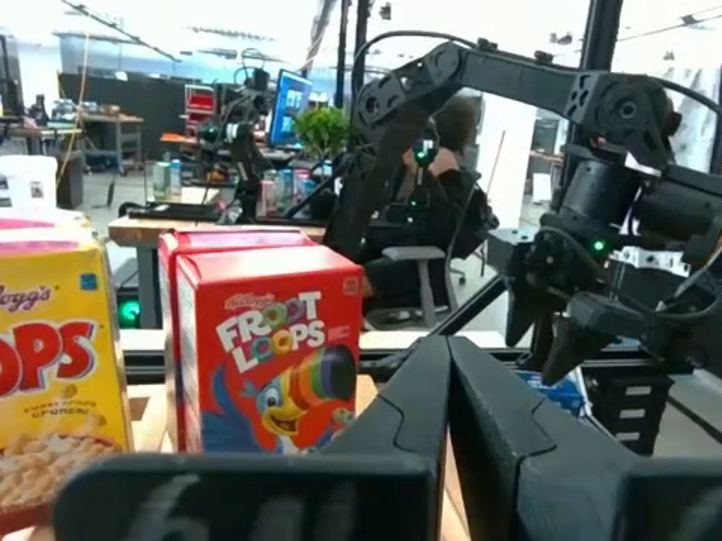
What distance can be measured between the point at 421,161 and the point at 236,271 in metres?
1.642

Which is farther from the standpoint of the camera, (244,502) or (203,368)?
(203,368)

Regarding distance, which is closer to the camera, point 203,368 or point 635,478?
point 635,478

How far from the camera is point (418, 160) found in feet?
5.808

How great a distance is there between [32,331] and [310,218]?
5.372ft

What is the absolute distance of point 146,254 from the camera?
173.9 cm

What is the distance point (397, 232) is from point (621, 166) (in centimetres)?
153.5

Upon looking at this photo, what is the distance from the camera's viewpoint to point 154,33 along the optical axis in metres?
4.869

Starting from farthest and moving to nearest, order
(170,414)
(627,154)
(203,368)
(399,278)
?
(399,278) → (627,154) → (170,414) → (203,368)

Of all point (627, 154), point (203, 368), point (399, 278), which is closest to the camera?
point (203, 368)

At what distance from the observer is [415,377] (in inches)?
3.15

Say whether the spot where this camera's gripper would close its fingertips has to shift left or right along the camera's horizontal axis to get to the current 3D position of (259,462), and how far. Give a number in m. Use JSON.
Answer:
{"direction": "left", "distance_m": 0.028}

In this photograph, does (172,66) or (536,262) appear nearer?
(536,262)

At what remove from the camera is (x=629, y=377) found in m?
0.756

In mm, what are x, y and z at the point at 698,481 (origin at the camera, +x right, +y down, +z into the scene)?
(25, 15, 33)

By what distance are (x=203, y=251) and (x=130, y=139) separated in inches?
217.78

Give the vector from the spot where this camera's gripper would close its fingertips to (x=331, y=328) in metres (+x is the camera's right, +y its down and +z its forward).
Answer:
(-0.033, 0.006, 0.113)

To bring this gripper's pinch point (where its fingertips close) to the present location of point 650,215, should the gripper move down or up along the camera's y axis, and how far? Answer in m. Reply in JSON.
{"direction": "up", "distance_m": 0.067}

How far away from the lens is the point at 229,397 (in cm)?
20.8

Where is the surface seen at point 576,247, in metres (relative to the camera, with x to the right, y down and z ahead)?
(0.193, -0.021, 0.420)

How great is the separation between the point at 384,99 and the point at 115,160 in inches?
209.15

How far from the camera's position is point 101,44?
4874mm

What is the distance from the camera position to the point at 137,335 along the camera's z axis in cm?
77.4

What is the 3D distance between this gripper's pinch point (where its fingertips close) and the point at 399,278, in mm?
1922

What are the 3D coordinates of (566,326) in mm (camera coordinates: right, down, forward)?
(180, 49, 411)

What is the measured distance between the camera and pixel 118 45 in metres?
4.893

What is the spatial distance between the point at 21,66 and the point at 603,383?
5771 millimetres
